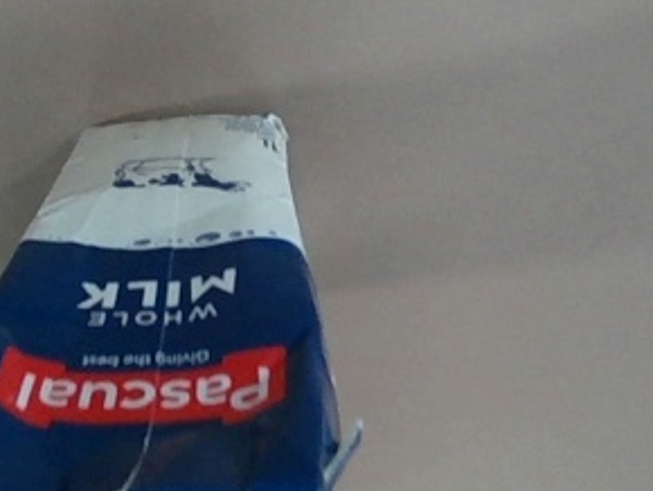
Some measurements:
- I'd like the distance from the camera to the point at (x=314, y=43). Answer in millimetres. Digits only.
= 309
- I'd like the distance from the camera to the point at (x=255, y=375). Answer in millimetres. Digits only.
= 169
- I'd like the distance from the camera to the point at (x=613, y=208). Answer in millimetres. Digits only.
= 352
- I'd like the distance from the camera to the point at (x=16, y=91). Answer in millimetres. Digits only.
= 300
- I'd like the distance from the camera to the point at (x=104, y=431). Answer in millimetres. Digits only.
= 153
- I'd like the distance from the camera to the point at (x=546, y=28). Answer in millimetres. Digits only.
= 319
